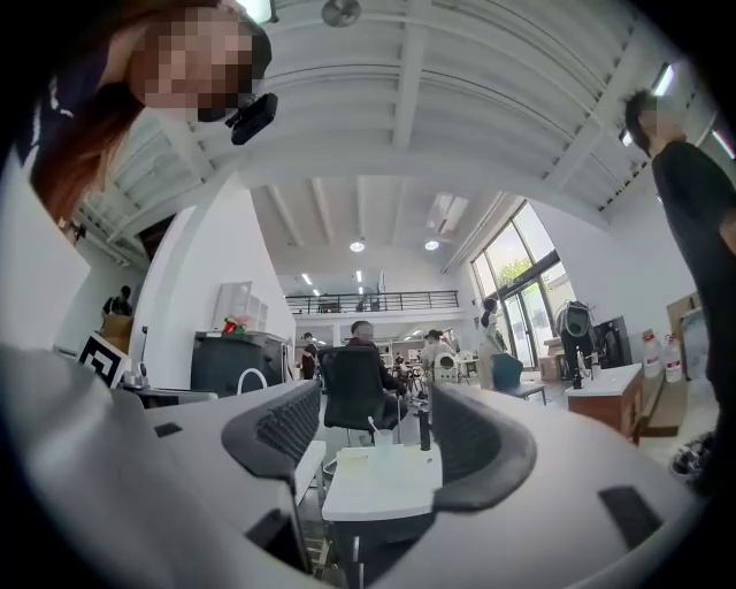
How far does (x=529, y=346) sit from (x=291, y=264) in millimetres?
9361

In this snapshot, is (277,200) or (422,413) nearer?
(422,413)

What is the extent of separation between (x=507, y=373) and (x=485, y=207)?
529.1cm

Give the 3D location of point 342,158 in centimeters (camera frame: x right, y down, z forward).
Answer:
(-25.0, -117.6, 124.4)

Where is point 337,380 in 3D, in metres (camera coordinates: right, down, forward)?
(-0.262, 0.645, 1.257)

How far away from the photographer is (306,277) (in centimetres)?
763.2

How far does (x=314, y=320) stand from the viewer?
22.405 feet

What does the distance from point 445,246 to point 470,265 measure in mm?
1553

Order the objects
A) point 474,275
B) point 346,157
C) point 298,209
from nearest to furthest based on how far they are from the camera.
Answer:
1. point 346,157
2. point 298,209
3. point 474,275

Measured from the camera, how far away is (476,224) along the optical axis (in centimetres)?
521.9

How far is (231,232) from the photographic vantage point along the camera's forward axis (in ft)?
7.430

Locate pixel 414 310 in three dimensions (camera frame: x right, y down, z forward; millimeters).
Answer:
(1823, 576, 7261)

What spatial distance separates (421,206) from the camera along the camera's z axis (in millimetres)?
5663

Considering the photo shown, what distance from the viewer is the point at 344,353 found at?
120.7cm

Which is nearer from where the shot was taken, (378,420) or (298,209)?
(378,420)

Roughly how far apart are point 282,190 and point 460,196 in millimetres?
5927

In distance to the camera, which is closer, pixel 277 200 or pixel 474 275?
pixel 277 200

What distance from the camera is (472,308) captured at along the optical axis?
6650 mm

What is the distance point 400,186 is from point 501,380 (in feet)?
18.782

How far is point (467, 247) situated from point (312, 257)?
6586 millimetres

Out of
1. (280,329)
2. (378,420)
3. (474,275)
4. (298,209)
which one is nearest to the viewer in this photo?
(378,420)

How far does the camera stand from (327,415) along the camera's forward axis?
117.7 centimetres

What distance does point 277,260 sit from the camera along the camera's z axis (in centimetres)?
728.4
